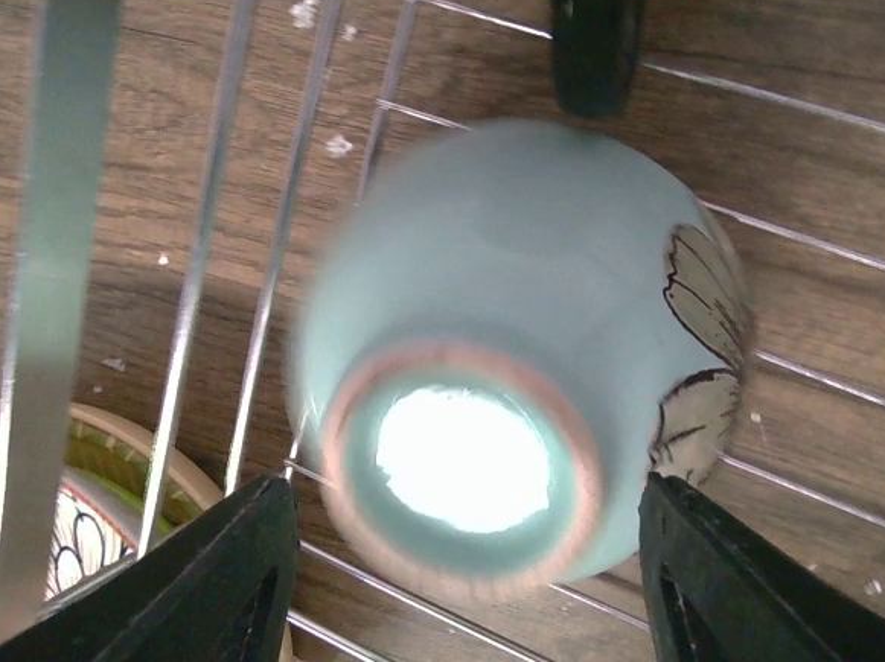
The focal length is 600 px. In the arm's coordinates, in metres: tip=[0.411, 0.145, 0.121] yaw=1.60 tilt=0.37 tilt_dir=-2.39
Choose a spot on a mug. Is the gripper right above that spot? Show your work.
Mug: pixel (480, 457)
Where the gripper would land: (481, 483)
Error right in the image: about -0.001 m
Error up in the image: about 0.005 m
Image right, in the arm's axes = (cos(yaw), sin(yaw)) = (cos(1.60), sin(1.60)) = (-0.029, 1.000)
Image up, in the arm's axes = (-sin(yaw), cos(yaw)) = (-1.000, -0.029)
Move = error right * image right + error up * image up = -0.001 * (-0.029, 1.000) + 0.005 * (-1.000, -0.029) = (-0.005, -0.001) m
Target = tip + move = (0.411, 0.145) + (-0.005, -0.001) = (0.406, 0.144) m
Distance to move = sqrt((-0.005)^2 + (-0.001)^2) = 0.005 m
Lined up (within 0.02 m)? 0.005 < 0.02, so yes
